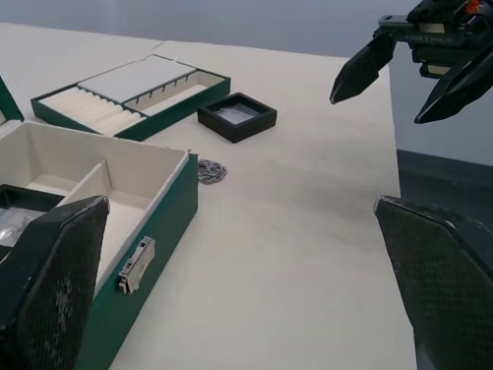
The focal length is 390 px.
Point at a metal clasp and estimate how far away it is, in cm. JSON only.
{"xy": [131, 275], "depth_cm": 20.8}
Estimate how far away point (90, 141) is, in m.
0.322
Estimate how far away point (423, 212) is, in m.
0.083
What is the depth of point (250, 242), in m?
0.303
